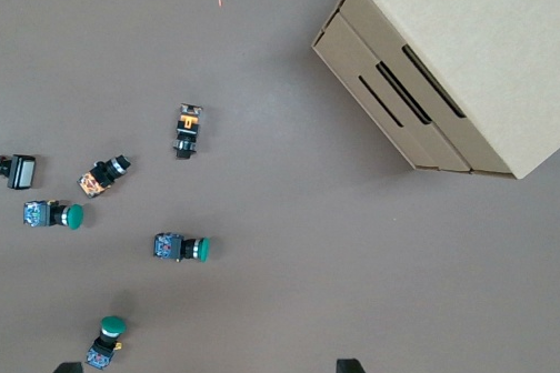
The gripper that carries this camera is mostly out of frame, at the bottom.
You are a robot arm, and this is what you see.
lateral correction for the box at (460,43) - right by 8 in
the box at (460,43) z-depth - 15 in
